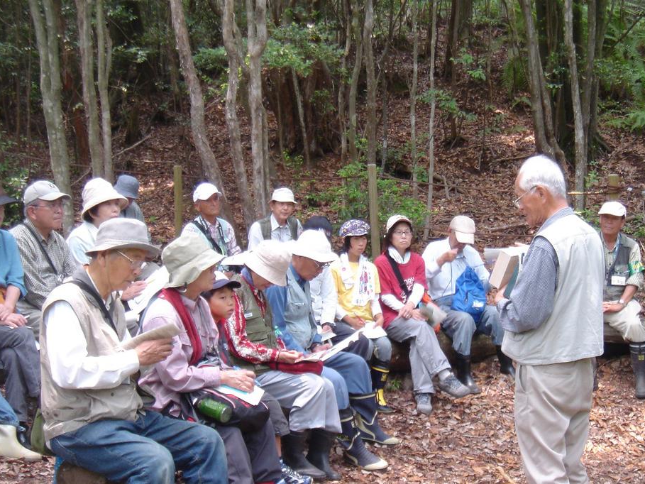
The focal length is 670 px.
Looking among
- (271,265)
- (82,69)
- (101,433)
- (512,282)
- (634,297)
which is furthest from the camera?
(82,69)

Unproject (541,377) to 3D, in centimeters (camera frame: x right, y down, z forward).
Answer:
(111, 69, 337)

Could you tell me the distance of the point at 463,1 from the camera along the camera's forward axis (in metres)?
14.2

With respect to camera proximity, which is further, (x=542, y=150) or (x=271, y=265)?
(x=542, y=150)

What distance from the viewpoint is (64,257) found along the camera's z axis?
5156 mm

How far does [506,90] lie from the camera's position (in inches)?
583

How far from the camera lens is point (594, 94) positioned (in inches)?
462

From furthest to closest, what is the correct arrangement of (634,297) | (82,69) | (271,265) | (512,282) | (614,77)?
(614,77), (82,69), (634,297), (271,265), (512,282)

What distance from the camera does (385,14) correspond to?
14.0 metres

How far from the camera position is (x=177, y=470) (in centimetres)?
358

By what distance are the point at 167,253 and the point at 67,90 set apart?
11.4m

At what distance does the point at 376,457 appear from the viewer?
4.88 meters

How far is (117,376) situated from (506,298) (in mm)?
2007

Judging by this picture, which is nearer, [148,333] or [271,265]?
[148,333]

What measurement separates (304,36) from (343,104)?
2708 mm

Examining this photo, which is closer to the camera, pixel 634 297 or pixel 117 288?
pixel 117 288

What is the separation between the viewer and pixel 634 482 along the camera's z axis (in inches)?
191

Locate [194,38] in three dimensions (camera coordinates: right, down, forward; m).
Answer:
(-2.68, -4.27, 14.04)

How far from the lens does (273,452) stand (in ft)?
13.0

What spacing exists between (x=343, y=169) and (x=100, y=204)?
4481 millimetres

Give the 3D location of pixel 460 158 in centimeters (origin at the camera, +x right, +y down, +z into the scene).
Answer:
(269, -163, 1302)

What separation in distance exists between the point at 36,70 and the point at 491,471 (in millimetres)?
12811

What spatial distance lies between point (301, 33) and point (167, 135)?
6.20 metres
